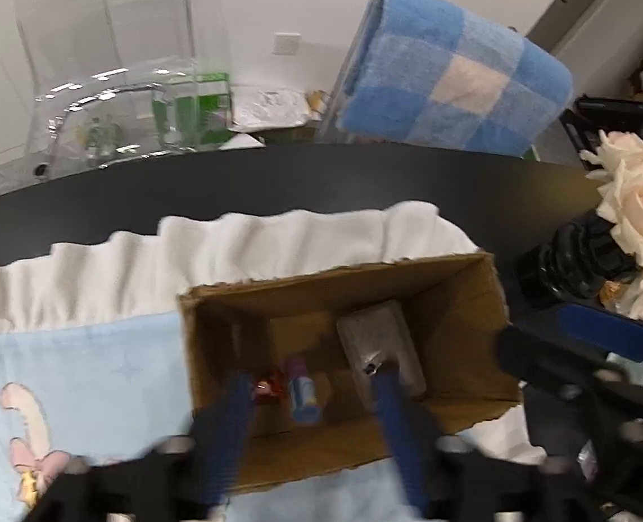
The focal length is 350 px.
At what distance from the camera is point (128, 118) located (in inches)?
25.61

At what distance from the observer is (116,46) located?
72.2cm

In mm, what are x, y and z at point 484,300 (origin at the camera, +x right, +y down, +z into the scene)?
(103, 23, 201)

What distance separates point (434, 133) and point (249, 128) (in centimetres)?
62.8

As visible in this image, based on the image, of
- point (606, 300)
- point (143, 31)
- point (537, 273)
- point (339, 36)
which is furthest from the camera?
point (339, 36)

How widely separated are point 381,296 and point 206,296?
0.14 m

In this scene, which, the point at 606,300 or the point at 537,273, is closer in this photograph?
the point at 537,273

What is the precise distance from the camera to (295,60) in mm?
977

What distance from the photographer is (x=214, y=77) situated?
920 mm

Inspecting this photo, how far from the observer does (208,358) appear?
0.18m

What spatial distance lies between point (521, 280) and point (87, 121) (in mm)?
903

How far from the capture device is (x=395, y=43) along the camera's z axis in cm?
40.6

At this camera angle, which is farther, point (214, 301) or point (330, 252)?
point (330, 252)

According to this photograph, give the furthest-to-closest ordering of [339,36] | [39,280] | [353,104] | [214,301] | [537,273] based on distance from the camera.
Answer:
[339,36], [353,104], [537,273], [39,280], [214,301]

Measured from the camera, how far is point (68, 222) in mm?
272

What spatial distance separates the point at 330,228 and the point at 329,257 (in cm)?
2.7

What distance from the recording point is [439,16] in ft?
1.24

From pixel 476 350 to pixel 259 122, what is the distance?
964mm

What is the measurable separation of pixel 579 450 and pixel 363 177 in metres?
0.43

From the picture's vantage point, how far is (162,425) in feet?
0.75

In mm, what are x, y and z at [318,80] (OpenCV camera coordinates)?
(-8, -627, 1081)

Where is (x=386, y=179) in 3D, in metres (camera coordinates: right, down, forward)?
(0.069, -0.088, 0.359)

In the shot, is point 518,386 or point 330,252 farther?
point 330,252
